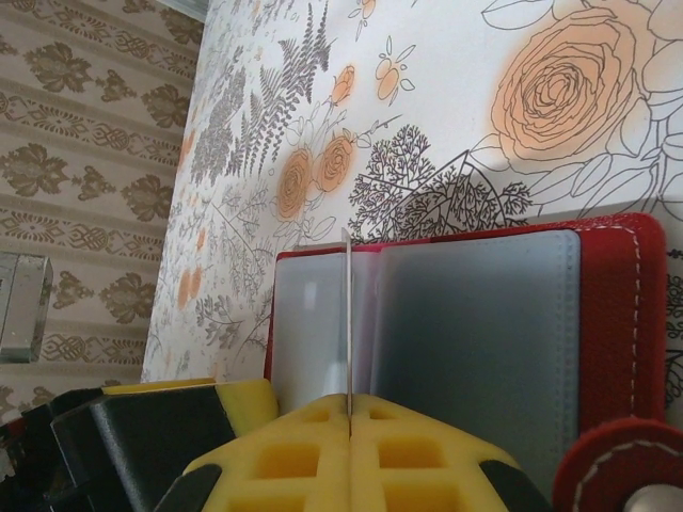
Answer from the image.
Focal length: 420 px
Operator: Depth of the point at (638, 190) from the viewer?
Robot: 8.3 centimeters
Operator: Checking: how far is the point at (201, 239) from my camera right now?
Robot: 37.0 centimeters
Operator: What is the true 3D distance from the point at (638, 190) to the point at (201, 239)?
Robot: 34.2 centimeters
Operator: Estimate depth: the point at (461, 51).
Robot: 13.4 centimeters
